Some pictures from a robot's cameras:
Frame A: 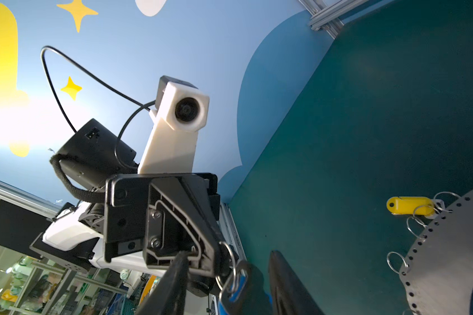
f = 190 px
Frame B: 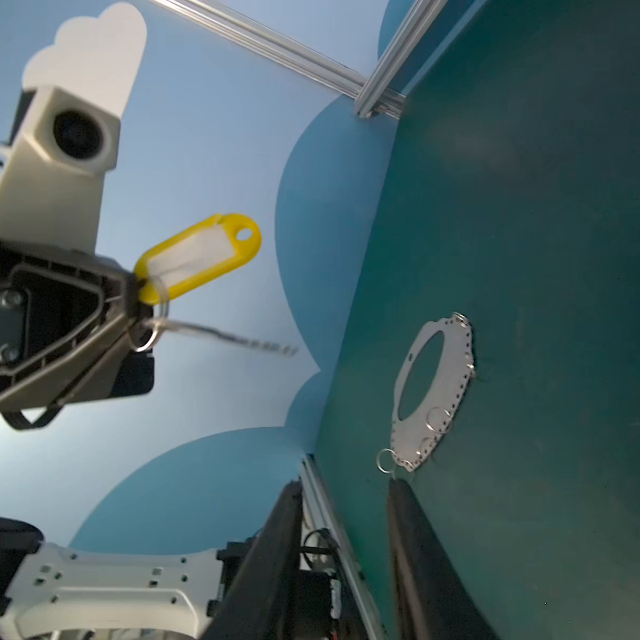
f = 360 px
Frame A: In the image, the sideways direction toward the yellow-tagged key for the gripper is right.
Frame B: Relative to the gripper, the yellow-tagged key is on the left.
